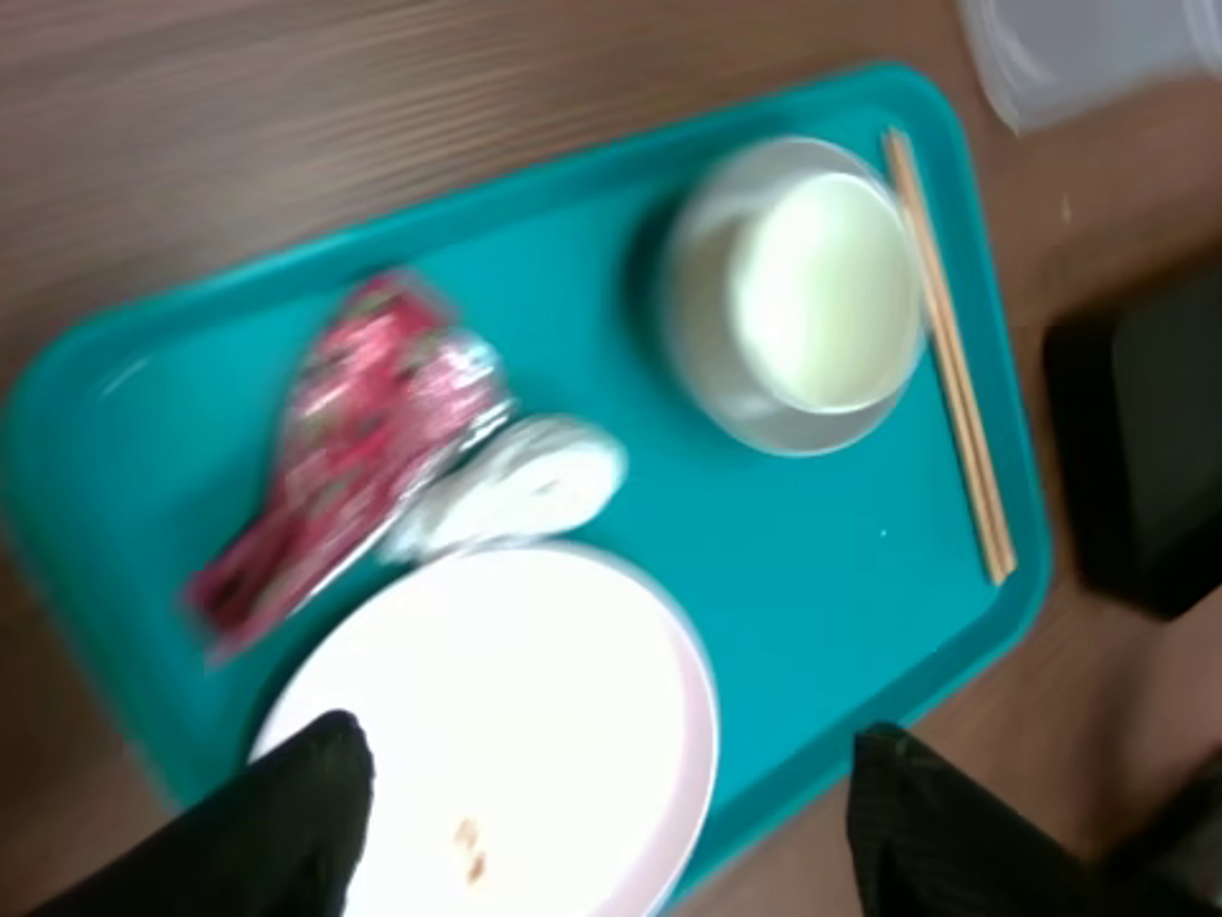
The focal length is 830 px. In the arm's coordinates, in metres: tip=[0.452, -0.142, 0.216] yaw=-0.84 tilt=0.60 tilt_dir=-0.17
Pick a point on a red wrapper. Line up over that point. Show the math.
Red wrapper: at (347, 447)
Where the gripper would land: (324, 510)
Gap right in the picture ≈ 0.008 m
Gap up in the picture ≈ 0.020 m
Picture right, in the arm's axes = (cos(yaw), sin(yaw)) = (cos(-0.84), sin(-0.84)) = (0.667, -0.745)
Picture up, in the arm's axes = (-sin(yaw), cos(yaw)) = (0.745, 0.667)
Move = gap right × picture right + gap up × picture up = 0.008 × (0.667, -0.745) + 0.020 × (0.745, 0.667) = (0.020, 0.007) m
Target = tip + move = (0.452, -0.142) + (0.020, 0.007) = (0.472, -0.135) m
Distance to move = √(0.020² + 0.007²) = 0.021 m
Lined up before the move (within 0.02 m)? 0.021 ≥ 0.02, so no
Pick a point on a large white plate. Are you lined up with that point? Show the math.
Large white plate: at (510, 714)
Where the gripper would land: (324, 510)
Gap right in the picture ≈ 0.068 m
Gap up in the picture ≈ -0.087 m
Picture right, in the arm's axes = (cos(yaw), sin(yaw)) = (cos(-0.84), sin(-0.84)) = (0.667, -0.745)
Picture up, in the arm's axes = (-sin(yaw), cos(yaw)) = (0.745, 0.667)
Move = gap right × picture right + gap up × picture up = 0.068 × (0.667, -0.745) + (-0.087) × (0.745, 0.667) = (-0.019, -0.109) m
Target = tip + move = (0.452, -0.142) + (-0.019, -0.109) = (0.433, -0.251) m
Distance to move = √((-0.019)² + (-0.109)²) = 0.111 m
Lined up (within 0.02 m)? 0.111 ≥ 0.02, so no
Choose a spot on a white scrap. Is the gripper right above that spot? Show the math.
White scrap: at (523, 485)
Where the gripper would land: (324, 510)
Gap right in the picture ≈ 0.063 m
Gap up in the picture ≈ 0.007 m
Picture right, in the arm's axes = (cos(yaw), sin(yaw)) = (cos(-0.84), sin(-0.84)) = (0.667, -0.745)
Picture up, in the arm's axes = (-sin(yaw), cos(yaw)) = (0.745, 0.667)
Move = gap right × picture right + gap up × picture up = 0.063 × (0.667, -0.745) + 0.007 × (0.745, 0.667) = (0.047, -0.042) m
Target = tip + move = (0.452, -0.142) + (0.047, -0.042) = (0.499, -0.184) m
Distance to move = √(0.047² + (-0.042)²) = 0.063 m
Lined up (within 0.02 m)? 0.063 ≥ 0.02, so no
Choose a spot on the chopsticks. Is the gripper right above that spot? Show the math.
Chopsticks: at (948, 357)
Where the gripper would land: (324, 510)
Gap right in the picture ≈ 0.305 m
Gap up in the picture ≈ 0.056 m
Picture right, in the arm's axes = (cos(yaw), sin(yaw)) = (cos(-0.84), sin(-0.84)) = (0.667, -0.745)
Picture up, in the arm's axes = (-sin(yaw), cos(yaw)) = (0.745, 0.667)
Move = gap right × picture right + gap up × picture up = 0.305 × (0.667, -0.745) + 0.056 × (0.745, 0.667) = (0.245, -0.190) m
Target = tip + move = (0.452, -0.142) + (0.245, -0.190) = (0.697, -0.332) m
Distance to move = √(0.245² + (-0.190)²) = 0.310 m
Lined up (within 0.02 m)? 0.310 ≥ 0.02, so no
